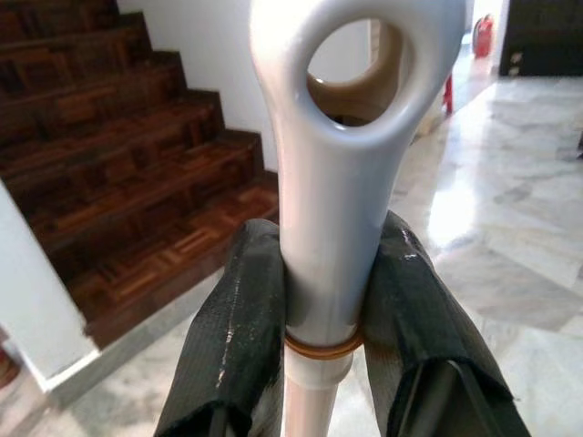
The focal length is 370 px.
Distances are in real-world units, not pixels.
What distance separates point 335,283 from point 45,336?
1.075 m

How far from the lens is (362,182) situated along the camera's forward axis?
62mm

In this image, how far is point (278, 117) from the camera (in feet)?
0.197

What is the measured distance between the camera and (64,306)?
3.013 ft

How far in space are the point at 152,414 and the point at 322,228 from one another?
3.511 feet

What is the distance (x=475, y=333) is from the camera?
0.063 m

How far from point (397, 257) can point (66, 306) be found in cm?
105.0

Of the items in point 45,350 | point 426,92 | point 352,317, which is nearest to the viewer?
point 426,92

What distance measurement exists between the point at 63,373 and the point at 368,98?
116.8 centimetres

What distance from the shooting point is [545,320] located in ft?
3.423

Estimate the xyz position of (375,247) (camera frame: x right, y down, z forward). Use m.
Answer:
(0.017, 0.006, 0.075)

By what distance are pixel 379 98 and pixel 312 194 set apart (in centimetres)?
2.1

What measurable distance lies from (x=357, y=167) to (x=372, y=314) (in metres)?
0.035

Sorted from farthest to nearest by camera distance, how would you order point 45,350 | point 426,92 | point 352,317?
point 45,350
point 352,317
point 426,92

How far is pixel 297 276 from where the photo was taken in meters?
0.077

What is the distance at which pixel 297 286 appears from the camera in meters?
0.078

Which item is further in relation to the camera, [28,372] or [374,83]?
[28,372]

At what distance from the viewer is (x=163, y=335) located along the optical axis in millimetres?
1154

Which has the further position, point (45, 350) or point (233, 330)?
point (45, 350)

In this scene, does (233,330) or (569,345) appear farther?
(569,345)

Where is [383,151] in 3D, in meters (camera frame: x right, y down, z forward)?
(0.015, -0.011, 0.060)

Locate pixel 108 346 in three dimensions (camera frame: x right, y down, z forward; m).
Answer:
(-0.513, 0.361, 1.028)

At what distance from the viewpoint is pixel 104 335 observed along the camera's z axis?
1011 mm
